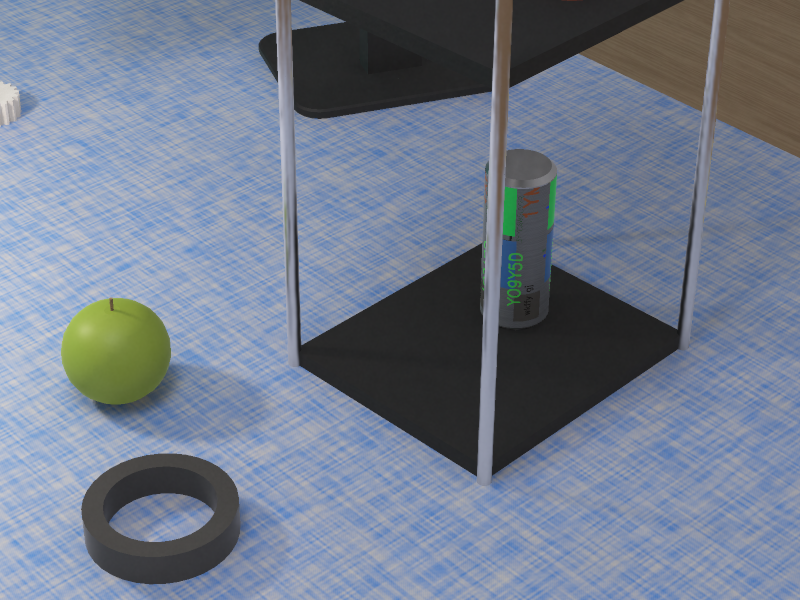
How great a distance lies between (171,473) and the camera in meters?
1.26

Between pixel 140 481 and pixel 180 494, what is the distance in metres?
0.03

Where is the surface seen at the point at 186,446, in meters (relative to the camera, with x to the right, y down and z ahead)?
(-0.152, 0.105, 1.311)

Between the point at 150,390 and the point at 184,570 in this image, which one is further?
the point at 150,390

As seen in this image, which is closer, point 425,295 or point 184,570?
point 184,570

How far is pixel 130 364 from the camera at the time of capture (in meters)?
1.31

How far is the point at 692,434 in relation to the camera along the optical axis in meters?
1.33

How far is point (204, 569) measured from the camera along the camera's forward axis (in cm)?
120.3

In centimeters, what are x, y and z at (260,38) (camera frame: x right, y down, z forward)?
(-14.0, -26.2, 183.9)

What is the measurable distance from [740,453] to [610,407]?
0.10m

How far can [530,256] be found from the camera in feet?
4.48

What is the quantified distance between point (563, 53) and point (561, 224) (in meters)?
0.43

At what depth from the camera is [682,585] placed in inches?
47.15

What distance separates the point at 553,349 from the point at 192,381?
27.3cm

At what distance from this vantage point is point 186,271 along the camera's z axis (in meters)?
1.50

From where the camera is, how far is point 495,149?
3.689 feet

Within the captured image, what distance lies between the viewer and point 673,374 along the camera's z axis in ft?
4.54

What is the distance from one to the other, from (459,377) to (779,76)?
2199 mm

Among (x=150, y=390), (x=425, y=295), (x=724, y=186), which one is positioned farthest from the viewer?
(x=724, y=186)

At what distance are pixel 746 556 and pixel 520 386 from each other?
22.0cm

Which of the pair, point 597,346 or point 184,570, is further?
point 597,346

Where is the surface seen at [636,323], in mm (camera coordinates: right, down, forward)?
(182, 18, 1417)

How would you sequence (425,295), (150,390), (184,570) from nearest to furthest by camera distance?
(184,570), (150,390), (425,295)
